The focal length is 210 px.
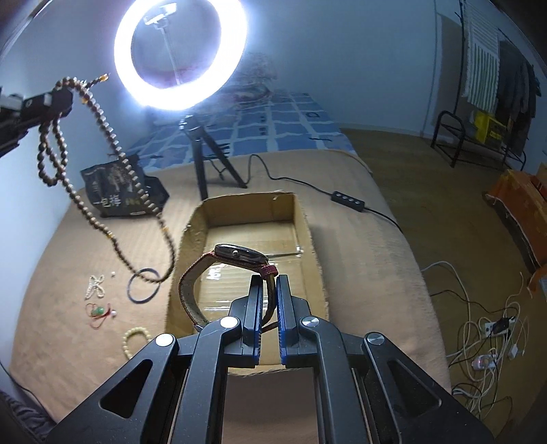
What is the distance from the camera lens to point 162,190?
43.6 centimetres

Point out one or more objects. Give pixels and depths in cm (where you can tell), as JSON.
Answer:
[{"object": "wristwatch", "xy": [239, 254], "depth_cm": 11.2}, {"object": "black snack bag", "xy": [120, 191], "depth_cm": 39.3}, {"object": "cardboard box", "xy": [308, 232], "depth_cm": 27.3}, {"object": "black ring", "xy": [144, 285]}, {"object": "tripod", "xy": [195, 133], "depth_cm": 34.4}, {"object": "red-string green charm", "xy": [99, 313]}]

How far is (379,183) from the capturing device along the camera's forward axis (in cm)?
99.5

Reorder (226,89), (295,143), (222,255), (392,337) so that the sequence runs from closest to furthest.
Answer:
1. (222,255)
2. (392,337)
3. (295,143)
4. (226,89)

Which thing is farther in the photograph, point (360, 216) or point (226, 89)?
point (226, 89)

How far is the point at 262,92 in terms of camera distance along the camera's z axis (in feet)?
3.041

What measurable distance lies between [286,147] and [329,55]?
3.767ft

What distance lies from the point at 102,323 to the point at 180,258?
209 millimetres

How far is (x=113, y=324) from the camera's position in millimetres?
248

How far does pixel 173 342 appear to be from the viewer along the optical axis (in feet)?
0.201

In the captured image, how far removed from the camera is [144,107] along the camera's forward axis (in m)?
0.893

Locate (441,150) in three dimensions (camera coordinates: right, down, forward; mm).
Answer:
(1471, -649, 1250)

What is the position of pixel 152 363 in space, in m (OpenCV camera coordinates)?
(-0.038, 0.045, 0.050)

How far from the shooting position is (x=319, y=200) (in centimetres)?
41.3

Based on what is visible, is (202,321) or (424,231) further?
(424,231)

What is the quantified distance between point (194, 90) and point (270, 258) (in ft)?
0.985

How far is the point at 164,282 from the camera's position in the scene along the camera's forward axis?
30.4 cm

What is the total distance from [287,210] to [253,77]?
2.857 feet
